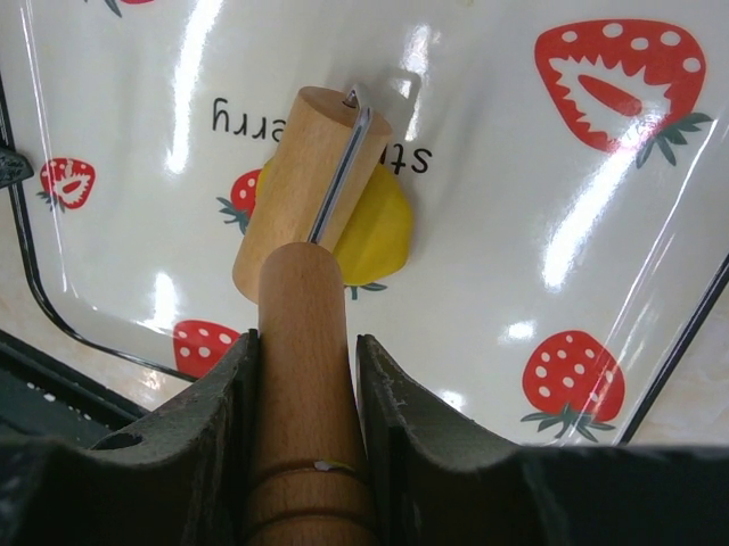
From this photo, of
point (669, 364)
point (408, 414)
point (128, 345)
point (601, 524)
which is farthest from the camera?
point (128, 345)

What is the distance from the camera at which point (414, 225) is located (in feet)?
0.765

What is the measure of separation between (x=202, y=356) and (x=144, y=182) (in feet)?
0.377

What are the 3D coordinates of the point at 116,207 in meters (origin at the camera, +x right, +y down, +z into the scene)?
(-0.142, -0.037, 0.271)

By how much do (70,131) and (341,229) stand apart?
16.9 centimetres

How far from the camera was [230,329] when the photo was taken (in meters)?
0.291

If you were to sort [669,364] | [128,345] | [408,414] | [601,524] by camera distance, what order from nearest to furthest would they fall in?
1. [601,524]
2. [408,414]
3. [669,364]
4. [128,345]

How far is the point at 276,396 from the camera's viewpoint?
114 mm

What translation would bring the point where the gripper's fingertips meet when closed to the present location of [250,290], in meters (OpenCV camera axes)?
(-0.036, -0.014, 0.067)

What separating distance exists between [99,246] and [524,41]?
0.252m

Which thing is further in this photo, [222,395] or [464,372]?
[464,372]

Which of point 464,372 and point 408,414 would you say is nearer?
point 408,414

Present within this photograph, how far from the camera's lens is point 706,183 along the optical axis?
19.7 centimetres

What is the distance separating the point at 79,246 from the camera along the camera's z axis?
11.46 inches

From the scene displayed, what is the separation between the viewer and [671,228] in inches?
8.16

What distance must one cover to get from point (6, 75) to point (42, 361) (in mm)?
218

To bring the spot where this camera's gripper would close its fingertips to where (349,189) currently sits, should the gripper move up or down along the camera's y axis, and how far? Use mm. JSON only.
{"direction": "up", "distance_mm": 54}

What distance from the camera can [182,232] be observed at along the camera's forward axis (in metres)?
0.267

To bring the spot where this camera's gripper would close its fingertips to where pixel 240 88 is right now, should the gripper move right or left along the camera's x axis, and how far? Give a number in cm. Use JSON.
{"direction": "left", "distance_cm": 4.1}

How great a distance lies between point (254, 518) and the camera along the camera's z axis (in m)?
0.090

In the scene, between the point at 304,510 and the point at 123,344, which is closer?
the point at 304,510

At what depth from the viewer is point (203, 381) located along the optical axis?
103 mm

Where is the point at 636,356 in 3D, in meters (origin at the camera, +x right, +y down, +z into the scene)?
(0.125, 0.039, 0.236)

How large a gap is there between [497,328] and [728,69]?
13.4 centimetres

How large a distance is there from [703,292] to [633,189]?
2.20 inches

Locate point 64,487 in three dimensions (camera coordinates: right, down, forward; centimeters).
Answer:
(-2.0, 1.4, 3.1)

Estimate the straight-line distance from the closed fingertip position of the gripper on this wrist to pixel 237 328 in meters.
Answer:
0.154
